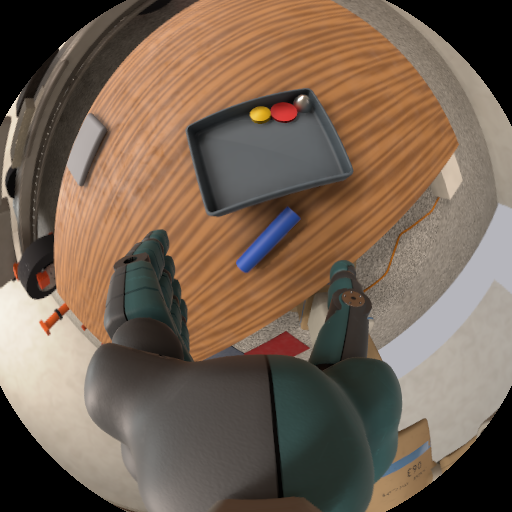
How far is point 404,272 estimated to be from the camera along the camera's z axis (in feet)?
4.201

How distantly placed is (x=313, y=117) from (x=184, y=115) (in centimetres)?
23.3

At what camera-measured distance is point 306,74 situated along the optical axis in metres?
0.183

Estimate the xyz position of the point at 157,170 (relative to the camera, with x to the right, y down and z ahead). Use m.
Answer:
(-0.196, -0.170, 0.276)

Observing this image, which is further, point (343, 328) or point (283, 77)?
point (283, 77)

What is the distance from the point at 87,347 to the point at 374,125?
18.049 feet

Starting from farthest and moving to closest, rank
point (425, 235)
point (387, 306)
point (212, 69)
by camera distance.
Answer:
point (387, 306) → point (425, 235) → point (212, 69)

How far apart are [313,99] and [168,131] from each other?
268mm

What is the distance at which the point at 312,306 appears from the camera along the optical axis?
87.8 centimetres

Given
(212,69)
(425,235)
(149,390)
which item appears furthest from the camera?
(425,235)

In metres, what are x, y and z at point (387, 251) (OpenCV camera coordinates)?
(1.152, -0.039, 1.211)

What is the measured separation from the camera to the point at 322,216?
299 millimetres

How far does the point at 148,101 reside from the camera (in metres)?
0.209

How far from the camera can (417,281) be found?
51.69 inches

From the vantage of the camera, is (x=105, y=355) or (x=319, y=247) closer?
(x=105, y=355)

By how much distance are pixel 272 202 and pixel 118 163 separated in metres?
0.363

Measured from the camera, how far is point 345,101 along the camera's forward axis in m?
0.200

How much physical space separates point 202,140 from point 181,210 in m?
0.139

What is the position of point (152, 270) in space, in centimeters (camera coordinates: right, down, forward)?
(-5.3, 0.7, 7.8)

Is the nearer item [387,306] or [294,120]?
[294,120]

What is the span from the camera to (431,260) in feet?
3.939

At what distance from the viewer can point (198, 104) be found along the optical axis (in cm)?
22.1

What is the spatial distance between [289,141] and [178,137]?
204mm
